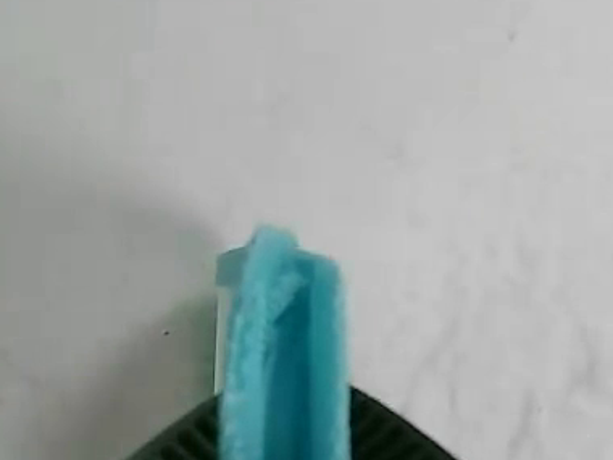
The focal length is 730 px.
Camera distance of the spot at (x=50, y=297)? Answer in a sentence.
The distance between the lens and the spot at (x=50, y=297) is 29.1 centimetres.
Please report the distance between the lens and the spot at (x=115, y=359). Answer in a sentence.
The camera sees the spot at (x=115, y=359) at a depth of 28.8 centimetres.
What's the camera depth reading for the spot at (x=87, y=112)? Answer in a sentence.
The z-distance from the camera to the spot at (x=87, y=112) is 29.9 centimetres.
